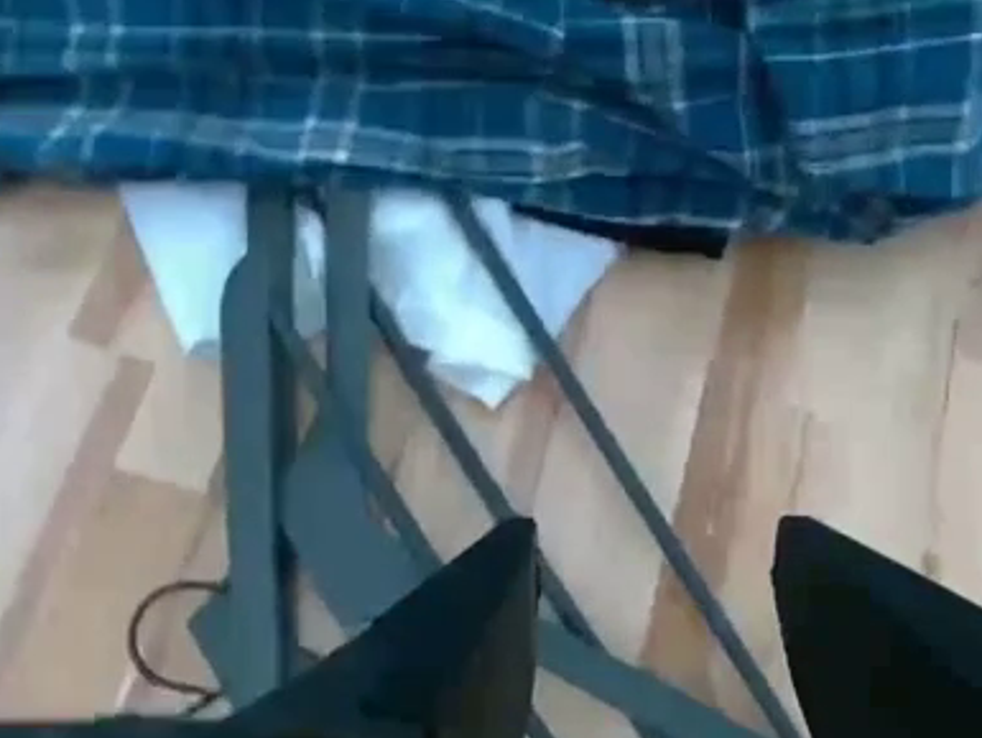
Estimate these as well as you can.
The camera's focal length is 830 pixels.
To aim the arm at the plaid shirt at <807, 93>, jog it 90 mm to the right and 66 mm up.
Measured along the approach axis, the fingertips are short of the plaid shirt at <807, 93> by 317 mm.
